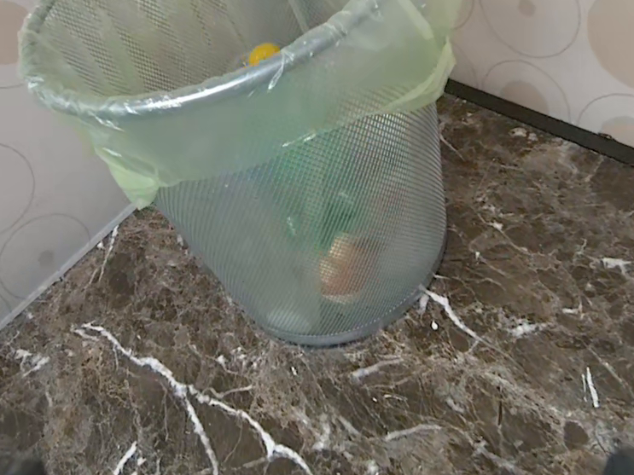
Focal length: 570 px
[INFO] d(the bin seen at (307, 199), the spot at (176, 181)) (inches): 3.1
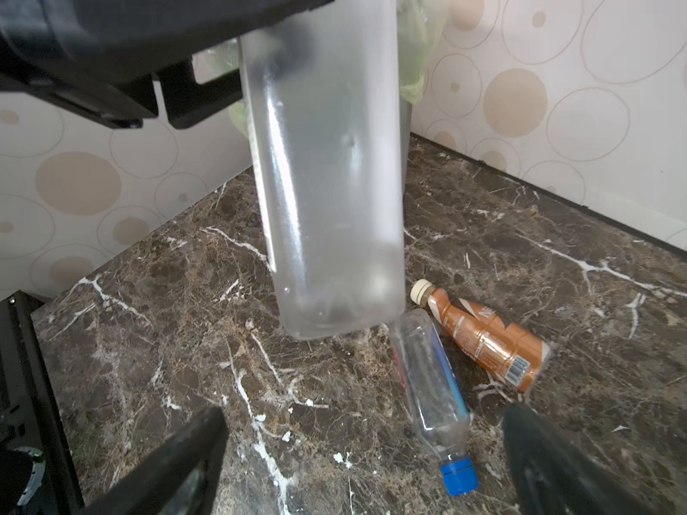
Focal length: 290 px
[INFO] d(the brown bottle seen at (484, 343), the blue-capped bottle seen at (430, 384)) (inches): 2.9
